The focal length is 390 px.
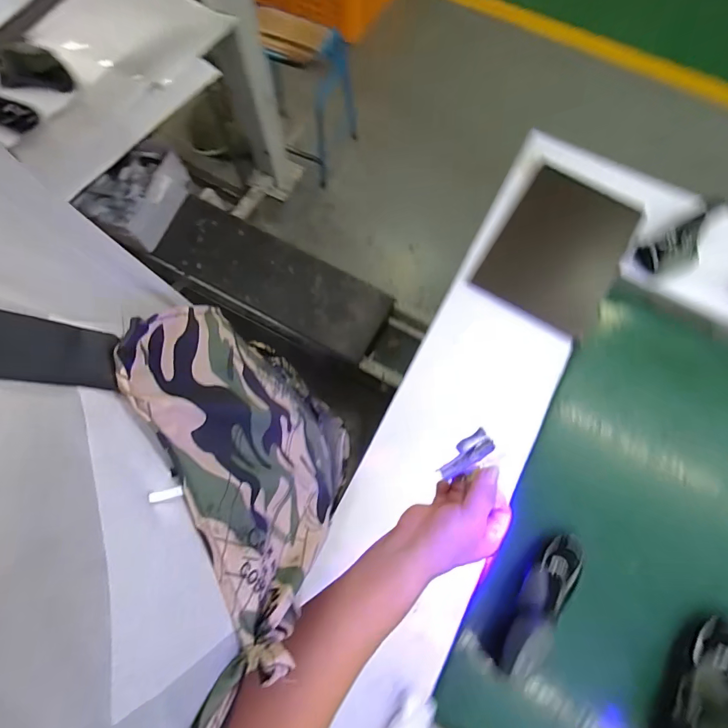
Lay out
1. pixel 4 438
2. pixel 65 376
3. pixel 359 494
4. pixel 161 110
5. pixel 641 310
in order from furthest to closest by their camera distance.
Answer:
1. pixel 161 110
2. pixel 641 310
3. pixel 359 494
4. pixel 65 376
5. pixel 4 438

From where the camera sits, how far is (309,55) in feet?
4.490

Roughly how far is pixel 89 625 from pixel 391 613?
0.278 meters

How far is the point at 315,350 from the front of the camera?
4.300 ft

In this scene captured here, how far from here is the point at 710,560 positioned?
879 mm

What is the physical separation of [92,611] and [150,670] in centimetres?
4.2

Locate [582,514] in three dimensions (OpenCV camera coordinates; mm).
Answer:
(564, 389, 1017)

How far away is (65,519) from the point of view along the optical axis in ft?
0.480

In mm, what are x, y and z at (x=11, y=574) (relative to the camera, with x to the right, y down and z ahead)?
(-116, 69, 129)

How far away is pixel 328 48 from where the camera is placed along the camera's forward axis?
57.81 inches

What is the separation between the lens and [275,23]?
1.433 metres

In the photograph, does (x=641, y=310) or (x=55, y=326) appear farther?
(x=641, y=310)

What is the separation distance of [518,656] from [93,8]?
6.347ft

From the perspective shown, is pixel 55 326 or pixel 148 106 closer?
pixel 55 326

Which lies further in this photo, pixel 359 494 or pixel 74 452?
pixel 359 494

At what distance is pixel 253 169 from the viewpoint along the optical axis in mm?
1807

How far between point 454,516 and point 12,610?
1.074 feet

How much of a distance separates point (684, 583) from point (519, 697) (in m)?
0.457

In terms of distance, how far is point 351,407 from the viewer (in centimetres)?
158.2

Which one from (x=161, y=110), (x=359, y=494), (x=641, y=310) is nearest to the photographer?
(x=359, y=494)

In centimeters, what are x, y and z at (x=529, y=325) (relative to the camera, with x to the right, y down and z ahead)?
(31.7, -7.3, 75.5)

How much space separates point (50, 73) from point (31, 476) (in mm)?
1307

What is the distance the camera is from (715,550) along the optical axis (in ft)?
2.895
